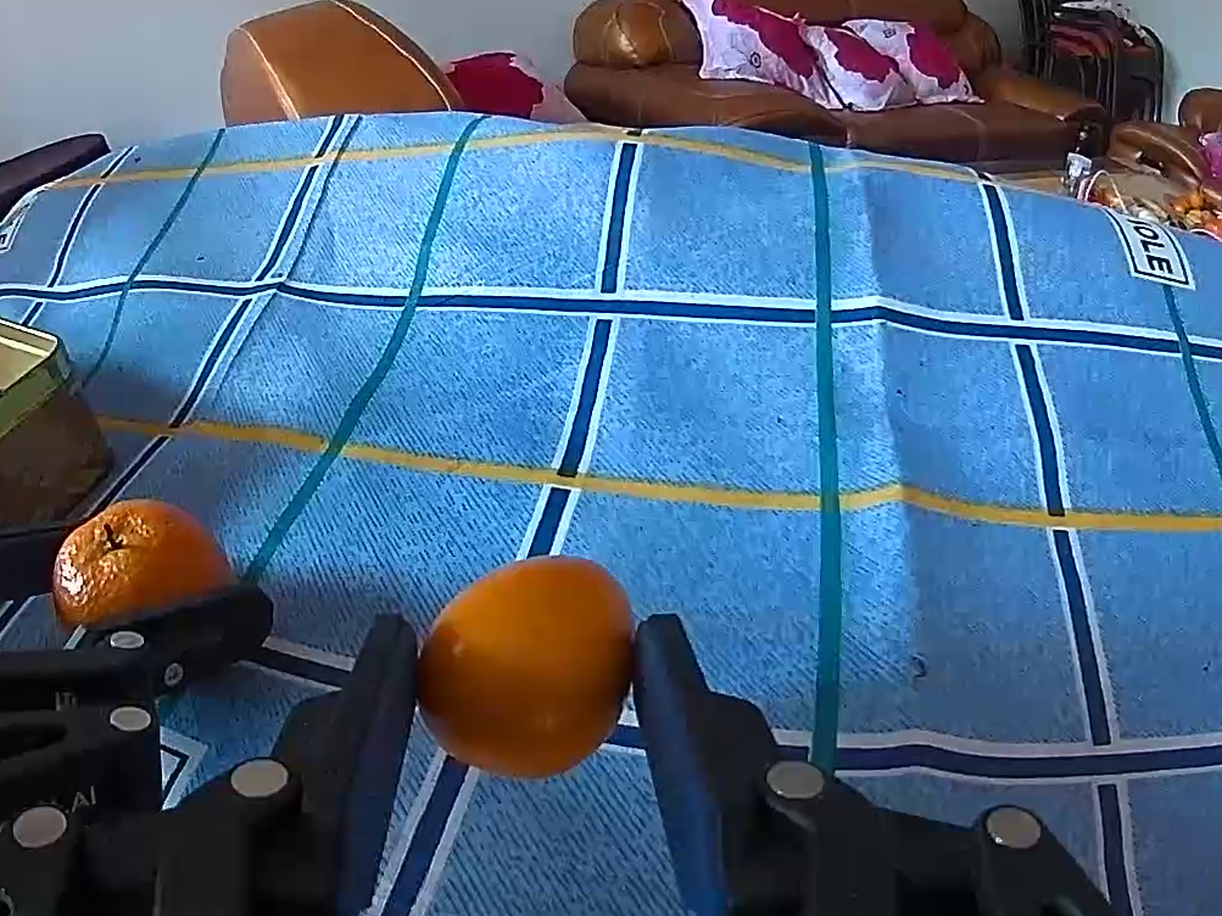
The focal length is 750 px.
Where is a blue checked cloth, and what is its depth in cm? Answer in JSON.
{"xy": [412, 355], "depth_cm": 27.2}
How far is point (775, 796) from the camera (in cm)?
7.3
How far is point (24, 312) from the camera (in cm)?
34.4
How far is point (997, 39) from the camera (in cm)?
259.3
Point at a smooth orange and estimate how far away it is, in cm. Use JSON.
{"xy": [526, 662], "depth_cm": 11.0}
